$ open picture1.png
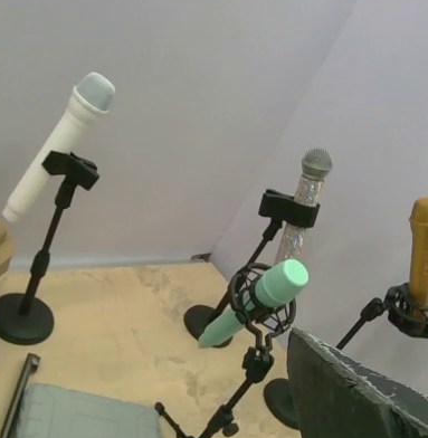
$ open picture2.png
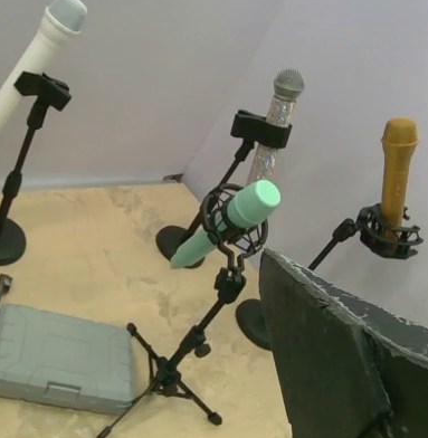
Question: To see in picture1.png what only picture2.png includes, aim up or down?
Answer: down

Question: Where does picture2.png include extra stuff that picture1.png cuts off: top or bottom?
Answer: bottom

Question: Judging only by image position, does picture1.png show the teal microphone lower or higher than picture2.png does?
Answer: lower

